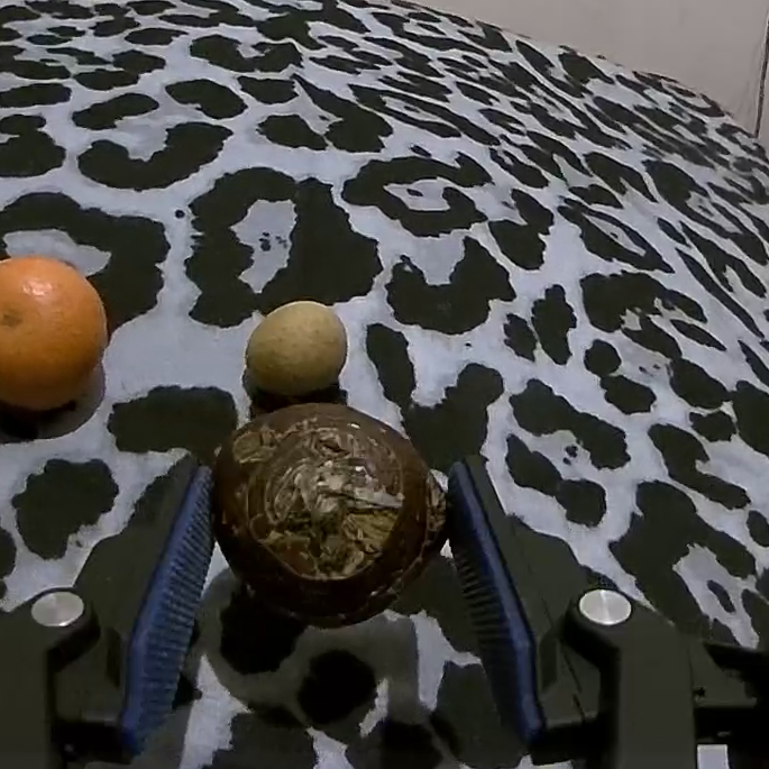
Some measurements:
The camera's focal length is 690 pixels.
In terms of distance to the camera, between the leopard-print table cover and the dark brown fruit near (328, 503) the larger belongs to the leopard-print table cover.
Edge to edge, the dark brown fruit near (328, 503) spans 4.0 cm.
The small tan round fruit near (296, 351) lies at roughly 18.3 cm from the camera.
